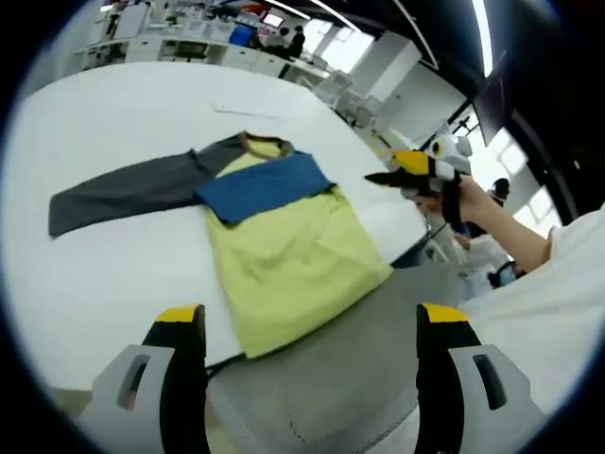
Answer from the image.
Checking the point at (410, 238) against the shirt near (284, 256), the one with less depth is the shirt near (284, 256).
Along the camera's viewing axis, the point at (156, 196) is 24 centimetres out.
The distance from the camera to the point at (238, 149) is 40 centimetres.
Going straight from the shirt near (284, 256) to the point at (189, 103) covers 52 centimetres.
The distance from the point at (156, 196) to the point at (410, 238) is 67 centimetres.
